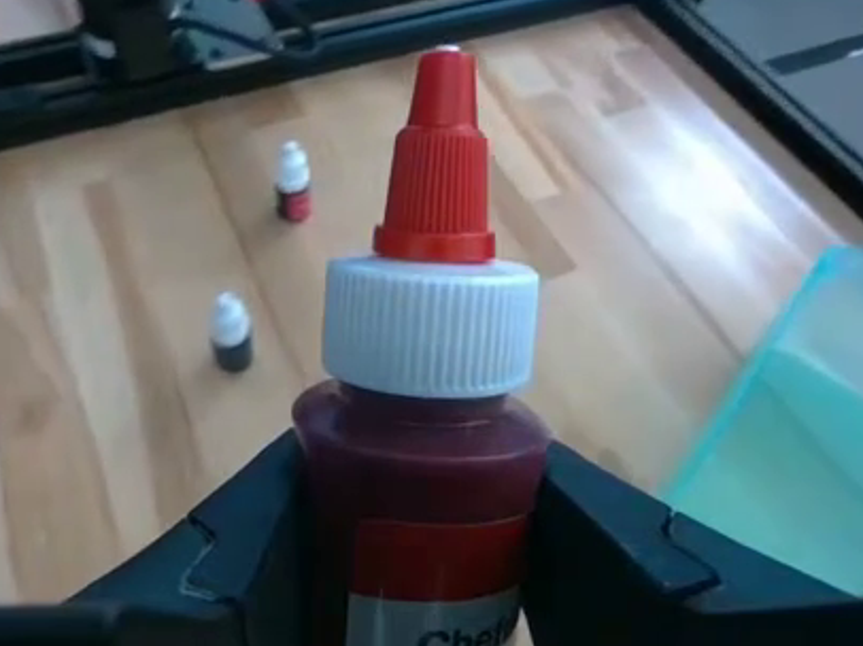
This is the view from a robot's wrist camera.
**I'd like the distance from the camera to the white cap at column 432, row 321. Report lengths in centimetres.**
approx. 8.1 cm

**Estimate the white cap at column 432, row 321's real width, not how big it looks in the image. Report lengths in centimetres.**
approx. 1.6 cm

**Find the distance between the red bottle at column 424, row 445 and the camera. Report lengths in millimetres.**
approx. 83 mm

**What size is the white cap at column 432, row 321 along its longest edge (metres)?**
approx. 0.027 m

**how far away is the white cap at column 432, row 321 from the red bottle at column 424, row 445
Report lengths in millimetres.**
approx. 15 mm

